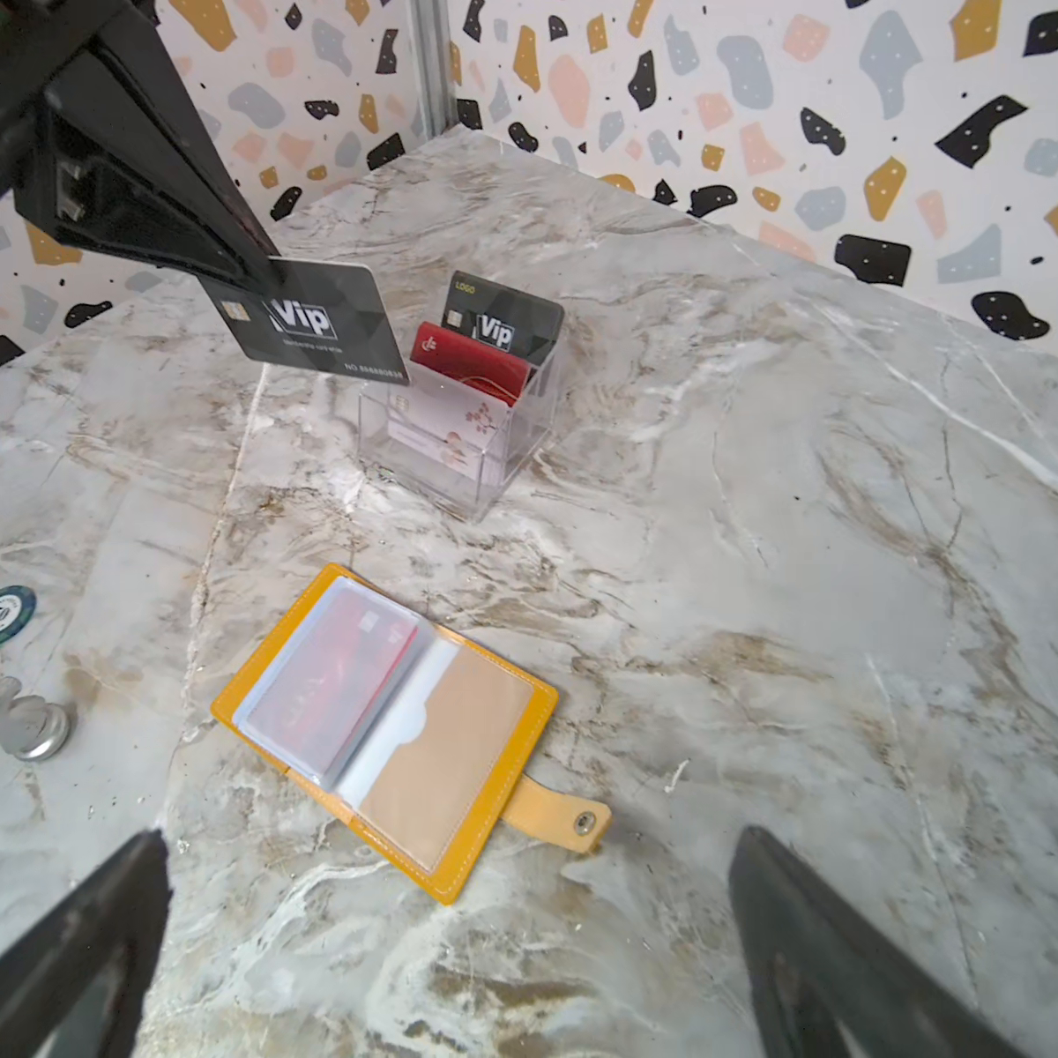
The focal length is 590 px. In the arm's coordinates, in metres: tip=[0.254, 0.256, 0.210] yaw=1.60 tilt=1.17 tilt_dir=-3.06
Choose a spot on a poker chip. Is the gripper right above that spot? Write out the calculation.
Poker chip: at (8, 607)
Spot straight below the gripper: (503, 978)
Error right in the picture ≈ -0.306 m
Error up in the picture ≈ 0.186 m
Picture right, in the arm's axes = (cos(yaw), sin(yaw)) = (cos(1.60), sin(1.60)) = (-0.029, 1.000)
Picture up, in the arm's axes = (-sin(yaw), cos(yaw)) = (-1.000, -0.029)
Move = error right * picture right + error up * picture up = -0.306 * (-0.029, 1.000) + 0.186 * (-1.000, -0.029) = (-0.177, -0.311) m
Goal = tip + move = (0.254, 0.256) + (-0.177, -0.311) = (0.077, -0.055) m
Distance to move = sqrt((-0.177)^2 + (-0.311)^2) = 0.358 m
Lined up (within 0.02 m)? 0.358 >= 0.02, so no
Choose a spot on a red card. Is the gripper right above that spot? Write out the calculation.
Red card: at (495, 372)
Spot straight below the gripper: (503, 978)
Error right in the picture ≈ 0.016 m
Error up in the picture ≈ 0.288 m
Picture right, in the arm's axes = (cos(yaw), sin(yaw)) = (cos(1.60), sin(1.60)) = (-0.029, 1.000)
Picture up, in the arm's axes = (-sin(yaw), cos(yaw)) = (-1.000, -0.029)
Move = error right * picture right + error up * picture up = 0.016 * (-0.029, 1.000) + 0.288 * (-1.000, -0.029) = (-0.288, 0.008) m
Goal = tip + move = (0.254, 0.256) + (-0.288, 0.008) = (-0.034, 0.264) m
Distance to move = sqrt((-0.288)^2 + 0.008^2) = 0.288 m
Lined up (within 0.02 m)? 0.288 >= 0.02, so no
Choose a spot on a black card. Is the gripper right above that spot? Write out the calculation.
Black card: at (319, 328)
Spot straight below the gripper: (503, 978)
Error right in the picture ≈ -0.054 m
Error up in the picture ≈ 0.186 m
Picture right, in the arm's axes = (cos(yaw), sin(yaw)) = (cos(1.60), sin(1.60)) = (-0.029, 1.000)
Picture up, in the arm's axes = (-sin(yaw), cos(yaw)) = (-1.000, -0.029)
Move = error right * picture right + error up * picture up = -0.054 * (-0.029, 1.000) + 0.186 * (-1.000, -0.029) = (-0.184, -0.059) m
Goal = tip + move = (0.254, 0.256) + (-0.184, -0.059) = (0.070, 0.197) m
Distance to move = sqrt((-0.184)^2 + (-0.059)^2) = 0.193 m
Lined up (within 0.02 m)? 0.193 >= 0.02, so no
